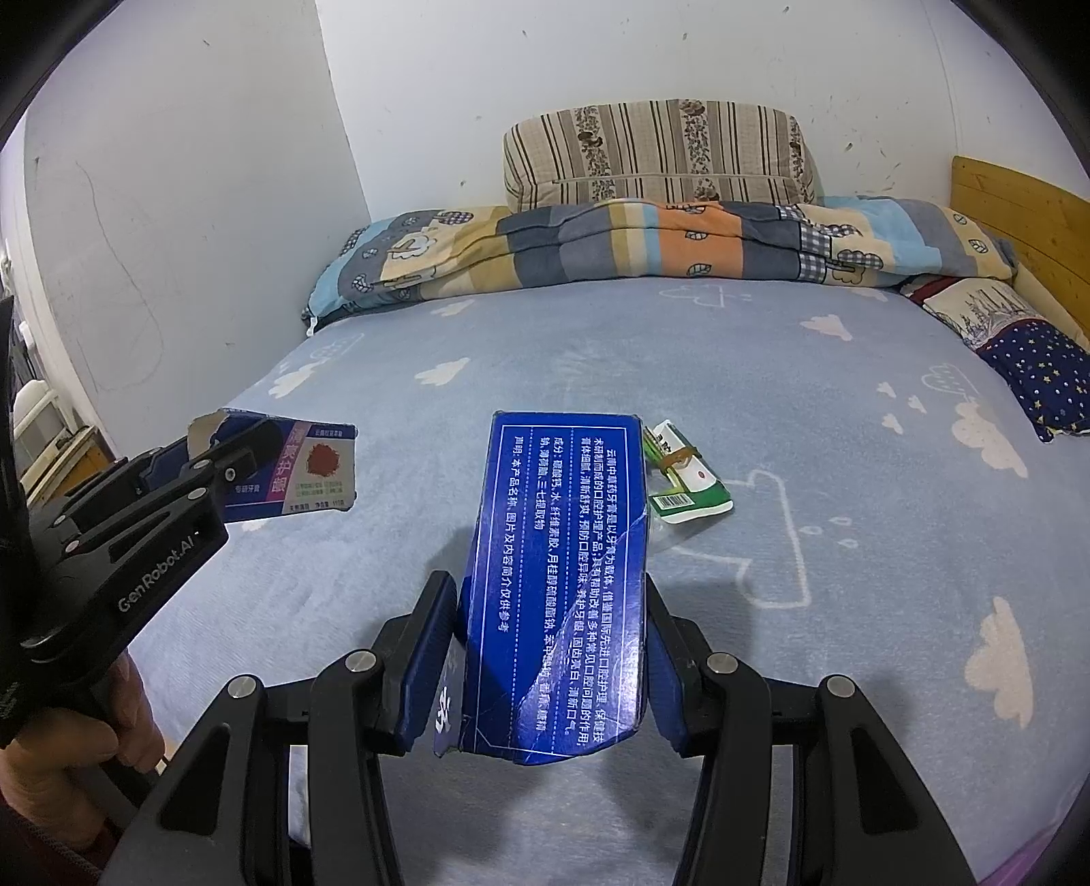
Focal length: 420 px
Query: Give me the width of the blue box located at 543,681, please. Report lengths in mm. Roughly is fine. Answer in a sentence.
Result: A gripper closing on the blue box located at 543,681 needs an opening of about 44 mm.
